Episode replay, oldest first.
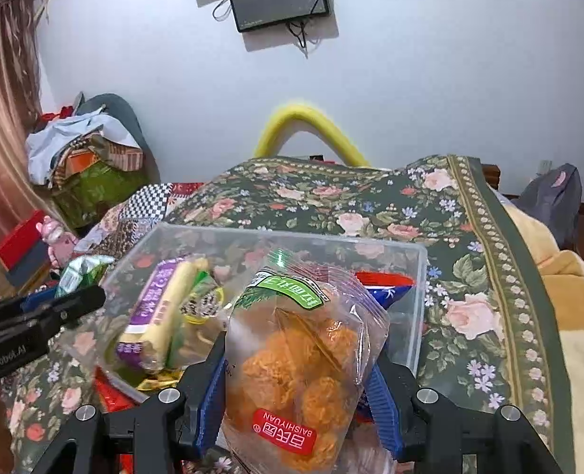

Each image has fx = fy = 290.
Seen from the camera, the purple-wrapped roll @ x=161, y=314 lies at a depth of 19.3cm.
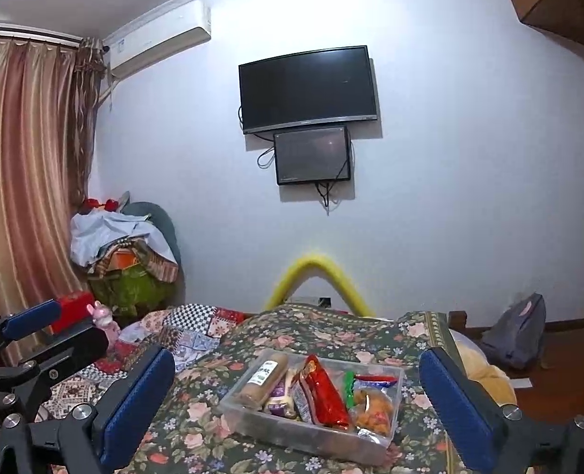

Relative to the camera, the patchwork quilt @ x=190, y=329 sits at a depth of 109.0cm.
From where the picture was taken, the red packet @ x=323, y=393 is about 34.0cm away.
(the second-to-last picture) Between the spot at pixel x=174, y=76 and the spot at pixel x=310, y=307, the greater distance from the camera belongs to the spot at pixel x=174, y=76.
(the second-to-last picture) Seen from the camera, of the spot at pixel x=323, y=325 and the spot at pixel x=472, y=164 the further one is the spot at pixel x=472, y=164.
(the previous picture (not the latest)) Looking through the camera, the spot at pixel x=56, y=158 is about 107.5cm away.
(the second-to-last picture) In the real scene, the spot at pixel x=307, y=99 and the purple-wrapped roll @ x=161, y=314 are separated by 124.7cm, point to point.
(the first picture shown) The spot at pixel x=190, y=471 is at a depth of 14.5cm.
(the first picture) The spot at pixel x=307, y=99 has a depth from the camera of 122.5cm.
